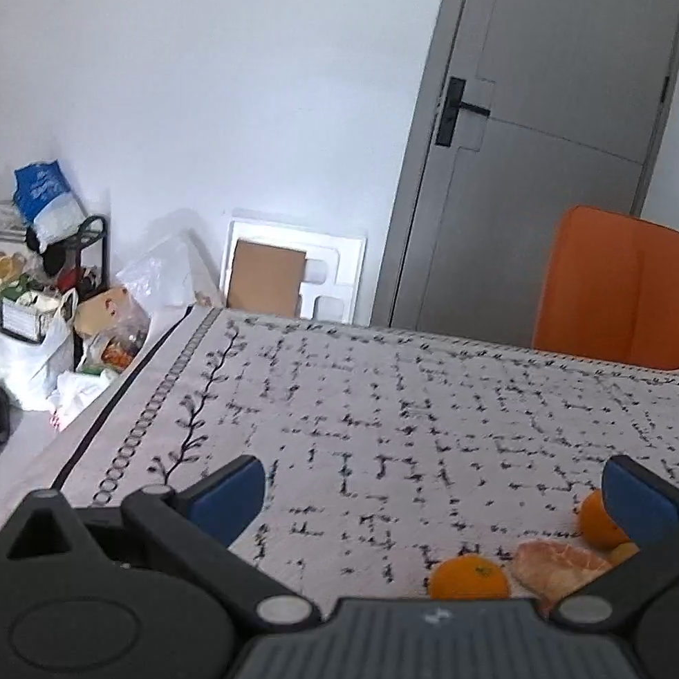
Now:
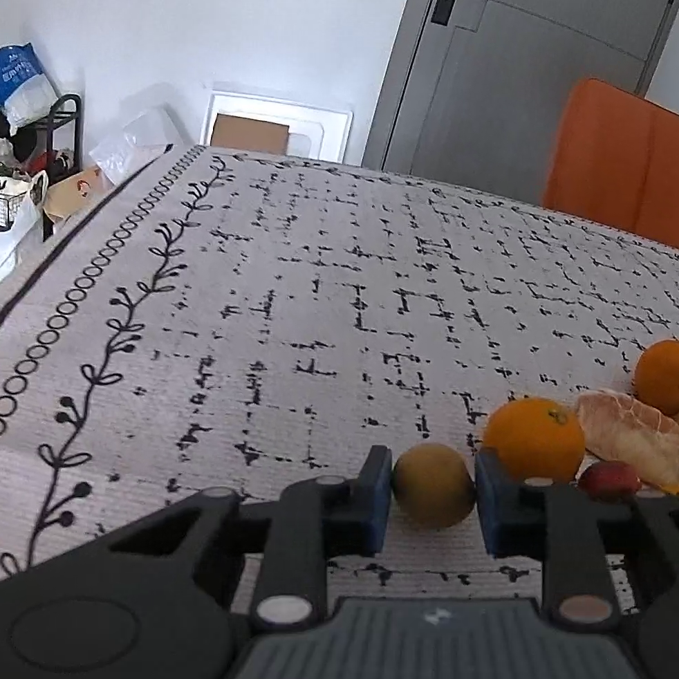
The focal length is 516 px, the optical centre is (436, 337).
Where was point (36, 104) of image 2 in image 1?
[64, 222]
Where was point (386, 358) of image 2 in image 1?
[363, 519]
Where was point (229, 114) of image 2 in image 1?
[249, 240]
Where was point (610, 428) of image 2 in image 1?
[544, 569]
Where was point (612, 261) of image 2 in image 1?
[584, 400]
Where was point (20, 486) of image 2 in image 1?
hidden
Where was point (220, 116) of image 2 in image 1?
[240, 243]
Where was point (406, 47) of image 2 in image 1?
[413, 171]
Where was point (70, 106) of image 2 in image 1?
[97, 226]
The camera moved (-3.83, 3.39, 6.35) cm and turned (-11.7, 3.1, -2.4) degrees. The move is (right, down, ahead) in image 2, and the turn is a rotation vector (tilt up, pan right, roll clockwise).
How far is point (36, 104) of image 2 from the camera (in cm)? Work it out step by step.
Match in image 1: (64, 222)
Lens distortion: too large to triangulate
Depth ~ 112.1 cm
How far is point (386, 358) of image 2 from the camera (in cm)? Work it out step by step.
Match in image 1: (363, 519)
Lens distortion: too large to triangulate
Depth ~ 22.9 cm
